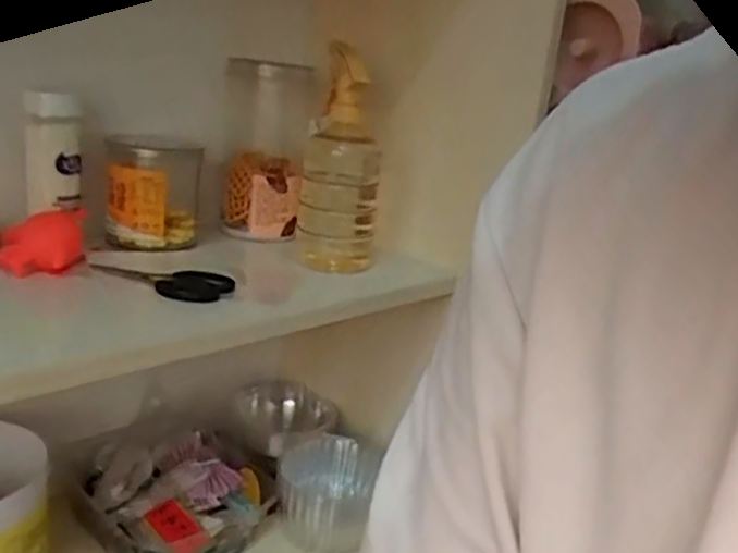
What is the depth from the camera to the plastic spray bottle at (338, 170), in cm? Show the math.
Edges: (348, 43), (326, 272)
Physical size parallel to the image plane ≈ 21.0 cm
Size in the image = √((348 - 326)² + (272 - 43)²) = 230 px
Focal length ≈ 710 px
Distance from the camera = focal length × physical size / size in the image = 710 × 21.0 / 230 = 64.8 cm
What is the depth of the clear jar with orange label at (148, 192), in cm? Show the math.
Edges: (154, 135), (154, 250)
Physical size parallel to the image plane ≈ 10.3 cm
Size in the image = 250 - 135 = 115 px
Distance from the camera = focal length × physical size / size in the image = 710 × 10.3 / 115 = 63.6 cm
